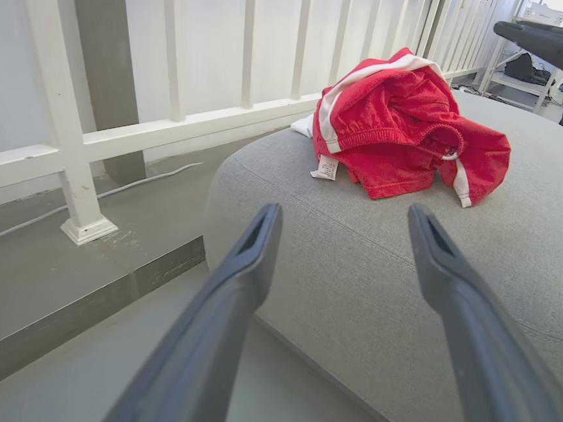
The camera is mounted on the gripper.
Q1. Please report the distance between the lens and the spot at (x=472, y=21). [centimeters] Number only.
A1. 179.4

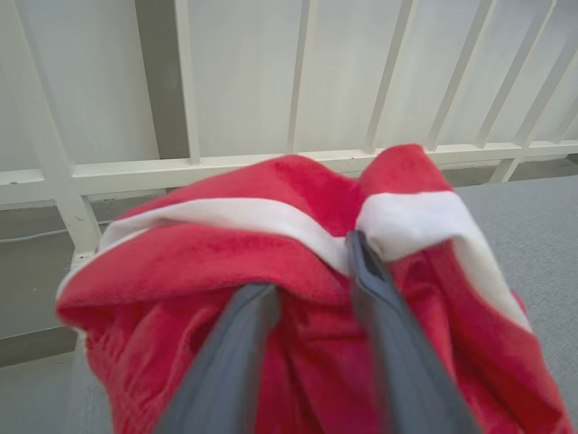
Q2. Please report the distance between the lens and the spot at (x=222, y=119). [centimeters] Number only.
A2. 72.3

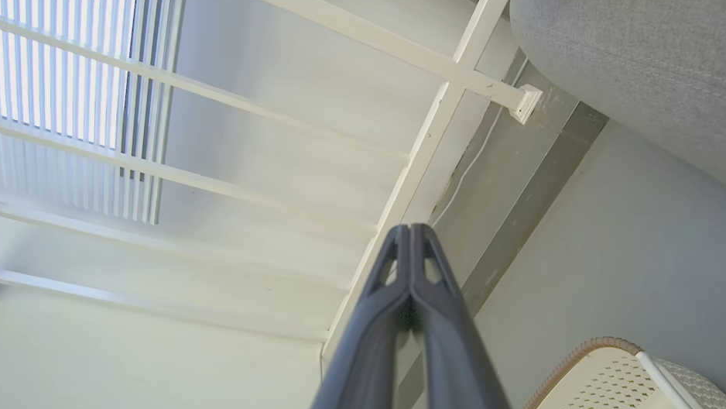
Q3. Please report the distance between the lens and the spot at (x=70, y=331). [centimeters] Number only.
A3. 94.5

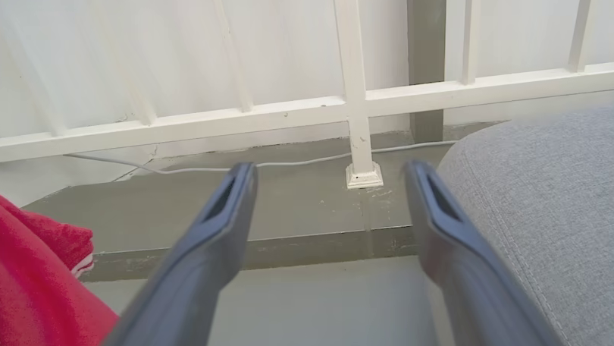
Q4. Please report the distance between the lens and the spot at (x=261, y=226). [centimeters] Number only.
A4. 70.2

